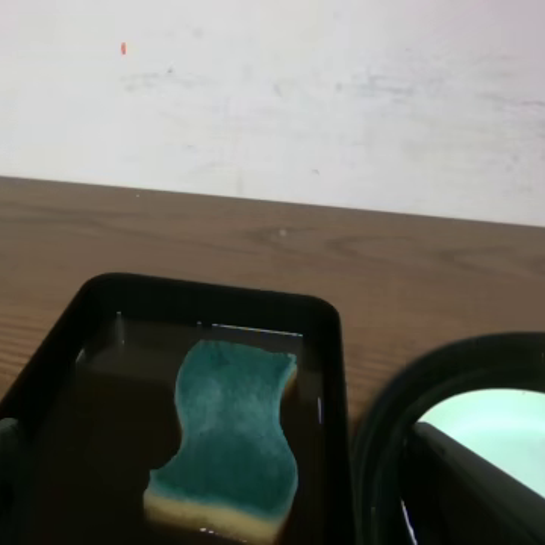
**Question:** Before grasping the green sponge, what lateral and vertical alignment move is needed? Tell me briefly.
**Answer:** 0.2 centimeters right and 13.0 centimeters down.

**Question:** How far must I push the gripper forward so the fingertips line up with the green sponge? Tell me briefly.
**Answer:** About 9.9 centimeters, forward only.

